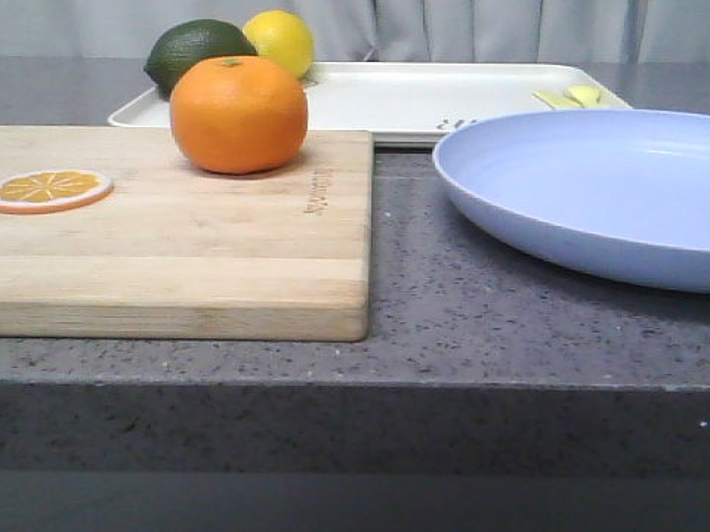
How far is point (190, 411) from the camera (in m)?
0.25
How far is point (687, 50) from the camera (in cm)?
82.1
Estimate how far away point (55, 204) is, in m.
0.34
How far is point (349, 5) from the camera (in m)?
0.80
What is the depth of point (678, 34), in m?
0.81
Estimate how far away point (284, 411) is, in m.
0.25
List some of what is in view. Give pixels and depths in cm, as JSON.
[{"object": "orange fruit", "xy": [231, 114], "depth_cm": 36.2}, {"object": "yellow plastic spoon", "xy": [585, 95], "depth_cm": 60.1}, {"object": "yellow lemon", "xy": [277, 36], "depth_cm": 63.8}, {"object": "dark green lime", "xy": [184, 45], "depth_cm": 58.4}]
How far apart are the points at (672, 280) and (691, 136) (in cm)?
20.9
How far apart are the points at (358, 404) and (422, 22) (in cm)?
65.3
